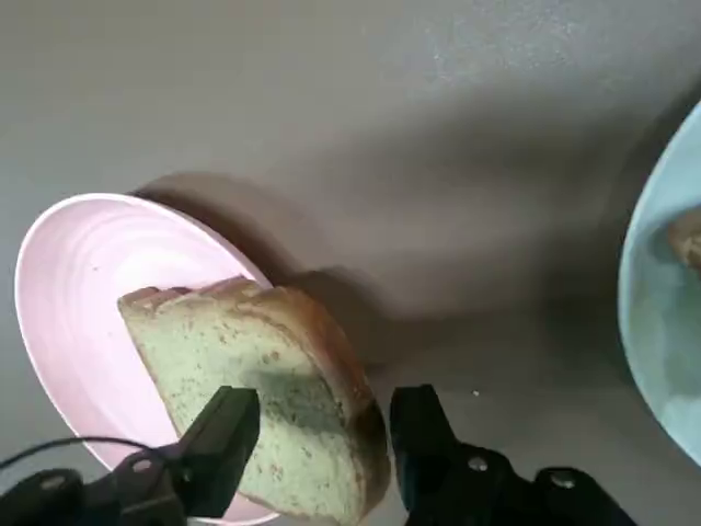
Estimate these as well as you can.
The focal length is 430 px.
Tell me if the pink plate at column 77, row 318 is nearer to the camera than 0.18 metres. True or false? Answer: False
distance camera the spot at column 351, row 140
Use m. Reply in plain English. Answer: The z-distance from the camera to the spot at column 351, row 140 is 0.171 metres.
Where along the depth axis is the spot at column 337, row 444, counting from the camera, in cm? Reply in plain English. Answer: The distance from the camera to the spot at column 337, row 444 is 15.7 centimetres.
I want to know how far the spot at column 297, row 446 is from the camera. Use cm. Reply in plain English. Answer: The depth of the spot at column 297, row 446 is 17.1 centimetres.
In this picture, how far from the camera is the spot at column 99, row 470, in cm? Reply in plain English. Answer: The distance from the camera to the spot at column 99, row 470 is 33.9 centimetres.
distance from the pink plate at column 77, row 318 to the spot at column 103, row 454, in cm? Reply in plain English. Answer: A string stretched from the pink plate at column 77, row 318 to the spot at column 103, row 454 would measure 9.3 centimetres.
